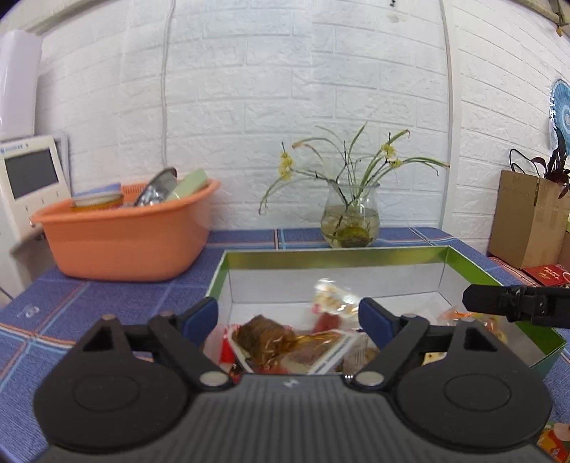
what depth is the spot at pixel [402, 344] at
Roughly is fine.

around 76 millimetres

How far from the camera would you say the spot at pixel [272, 224] is? Roughly is fine.

around 574 millimetres

I need the depth offset of the spot at pixel [288, 47] relative to the spot at pixel [345, 452], please. Roughly is fine.

around 410 millimetres

Please report the distance between the lens and the spot at pixel [84, 318]. Roughly is fine.

around 242 millimetres

What is the distance between the camera and the spot at pixel [415, 295]? Roughly is fine.

around 311 millimetres

Find the depth of the spot at pixel [450, 193]. Roughly is fine.

around 575 millimetres

Taking depth into account, what's the distance between the spot at pixel [288, 47] and the spot at pixel [415, 295]? Roughly is fine.

around 513 millimetres

